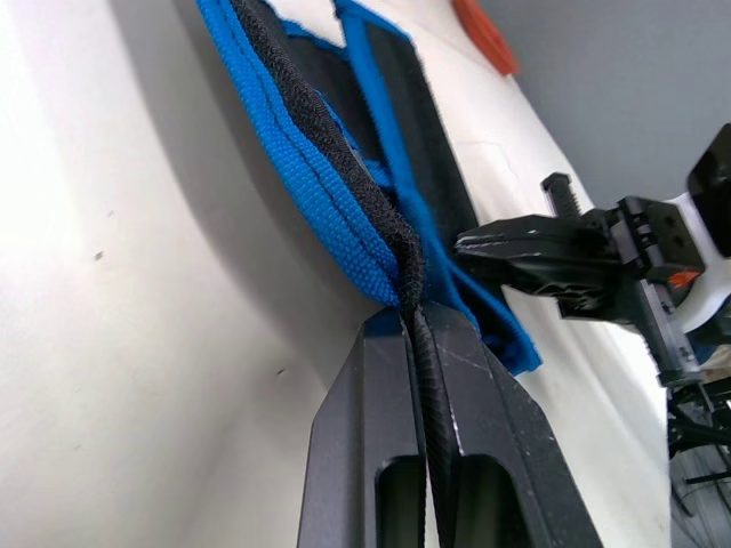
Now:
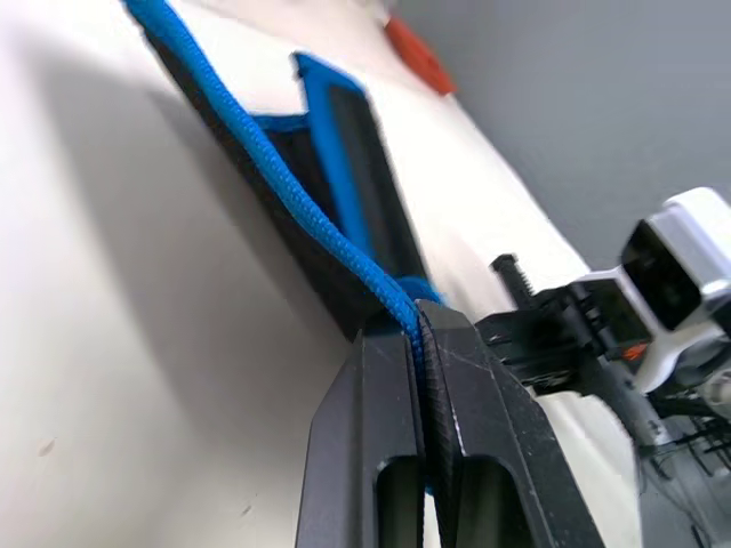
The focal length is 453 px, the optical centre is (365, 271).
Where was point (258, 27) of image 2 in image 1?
out of view
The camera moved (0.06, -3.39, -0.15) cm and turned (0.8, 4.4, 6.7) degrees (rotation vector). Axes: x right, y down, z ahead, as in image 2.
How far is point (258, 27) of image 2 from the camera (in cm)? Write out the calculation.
In image 1: out of view, so can't triangulate
Depth by eye ≈ 30.7 cm
